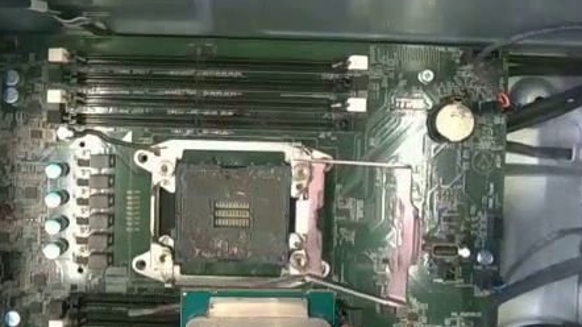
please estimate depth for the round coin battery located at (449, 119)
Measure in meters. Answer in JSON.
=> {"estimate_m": 0.269}
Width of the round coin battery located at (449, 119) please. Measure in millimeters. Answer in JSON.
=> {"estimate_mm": 25}
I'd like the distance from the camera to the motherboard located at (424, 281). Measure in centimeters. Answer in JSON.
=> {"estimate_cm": 27.8}
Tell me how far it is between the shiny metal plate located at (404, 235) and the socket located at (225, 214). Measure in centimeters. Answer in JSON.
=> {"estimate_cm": 9.5}
